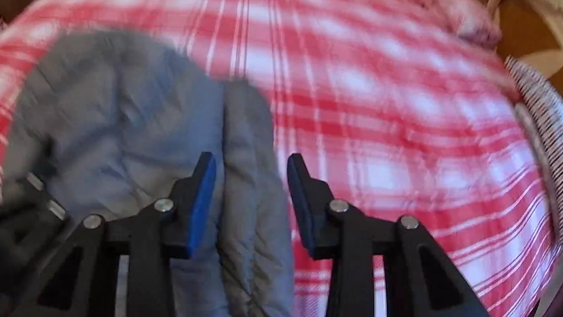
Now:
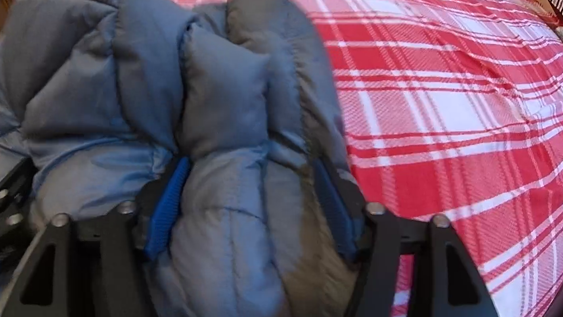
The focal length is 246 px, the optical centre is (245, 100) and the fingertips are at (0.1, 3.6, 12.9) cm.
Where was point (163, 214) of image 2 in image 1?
[201, 211]
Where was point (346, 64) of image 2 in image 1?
[315, 128]
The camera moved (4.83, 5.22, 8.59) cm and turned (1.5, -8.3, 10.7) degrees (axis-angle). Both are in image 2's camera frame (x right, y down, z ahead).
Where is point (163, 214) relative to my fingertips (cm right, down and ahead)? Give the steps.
Same point in image 1: (201, 211)
Lens distortion: too large to triangulate
Depth ≈ 8.1 cm
Right of the camera ≈ -3.0 cm
Down from the camera ≈ 4.3 cm
From the fingertips = (right, down, depth) − fingertips = (-3.0, 4.3, 8.1) − (0.1, 3.6, 12.9) = (-3.1, 0.7, -4.8) cm
If I closed now, would that point be between the fingertips? maybe
